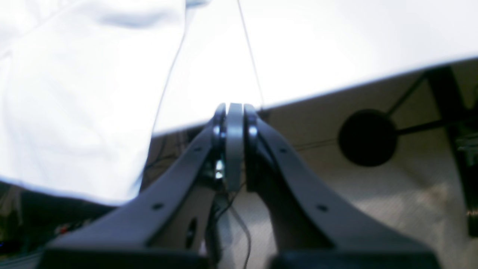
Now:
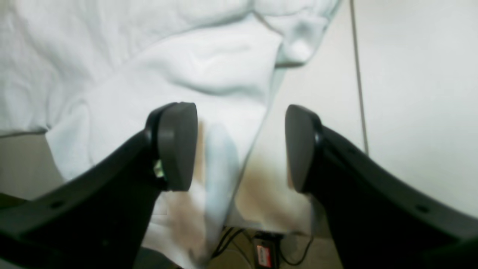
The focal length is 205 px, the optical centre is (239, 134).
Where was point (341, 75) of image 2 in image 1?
[240, 17]
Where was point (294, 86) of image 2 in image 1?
[212, 25]
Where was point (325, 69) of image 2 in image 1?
[231, 14]
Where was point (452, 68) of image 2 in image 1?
[294, 11]
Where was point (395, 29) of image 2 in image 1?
out of view
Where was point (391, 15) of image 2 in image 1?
out of view
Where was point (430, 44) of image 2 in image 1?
out of view
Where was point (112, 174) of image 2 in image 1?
on the gripper
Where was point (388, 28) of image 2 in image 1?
out of view
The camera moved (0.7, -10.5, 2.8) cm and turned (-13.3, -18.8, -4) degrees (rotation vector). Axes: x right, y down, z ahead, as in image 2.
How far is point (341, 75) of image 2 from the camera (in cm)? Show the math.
Same point in image 1: (240, 17)
Lens distortion: small
Without the rotation = (240, 17) rotated by (13.3, 18.8, 4) degrees = (330, -67)
Disparity in y = -67 - 75 = -142 px
Pixels from centre = -67 - 134 = -201 px
Depth = (focal length * move down - pixels from centre * move ahead) / disparity = (205 * (-10.5) - (-201) * 2.8) / (-142) = (-2152.5 - (-562.8)) / (-142) = -1589.7 / (-142) = 11.2 cm
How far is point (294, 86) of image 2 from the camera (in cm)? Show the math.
Same point in image 1: (212, 25)
Lens distortion: small
Without the rotation = (212, 25) rotated by (13.3, 18.8, 4) degrees = (293, -49)
Disparity in y = -49 - 86 = -135 px
Pixels from centre = -49 - 134 = -183 px
Depth = (focal length * move down - pixels from centre * move ahead) / disparity = (205 * (-10.5) - (-183) * 2.8) / (-135) = (-2152.5 - (-512.4)) / (-135) = -1640.1 / (-135) = 12.1 cm
